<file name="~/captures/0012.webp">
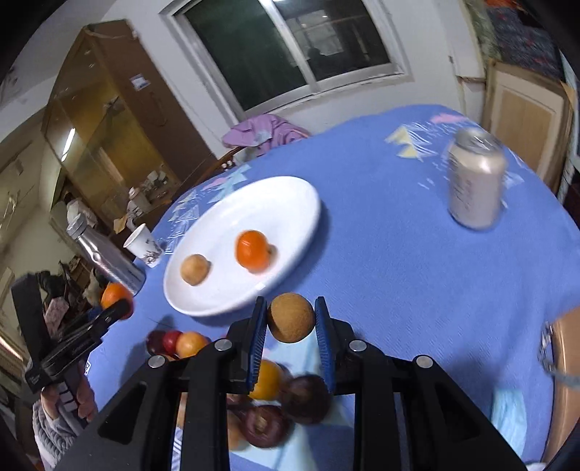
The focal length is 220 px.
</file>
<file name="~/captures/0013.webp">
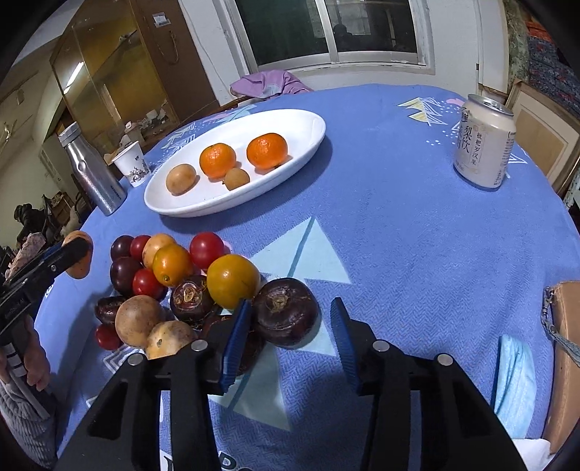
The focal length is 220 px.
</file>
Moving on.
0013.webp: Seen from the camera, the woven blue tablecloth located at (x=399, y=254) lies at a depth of 0.152 m.
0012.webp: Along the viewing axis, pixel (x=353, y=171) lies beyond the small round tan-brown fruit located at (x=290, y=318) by 0.228 m.
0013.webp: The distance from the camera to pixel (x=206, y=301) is 0.148 m.
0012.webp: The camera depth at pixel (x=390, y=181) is 0.284 m.
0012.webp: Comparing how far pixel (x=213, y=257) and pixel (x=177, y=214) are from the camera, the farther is pixel (x=177, y=214).
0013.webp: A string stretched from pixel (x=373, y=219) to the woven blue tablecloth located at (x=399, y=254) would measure 0.041 m.
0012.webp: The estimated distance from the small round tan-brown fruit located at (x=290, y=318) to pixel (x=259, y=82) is 1.552 m.
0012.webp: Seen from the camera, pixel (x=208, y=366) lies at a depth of 0.062 m.
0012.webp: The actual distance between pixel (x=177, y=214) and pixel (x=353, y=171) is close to 0.500 m.
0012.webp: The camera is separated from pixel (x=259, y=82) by 1.166 m.
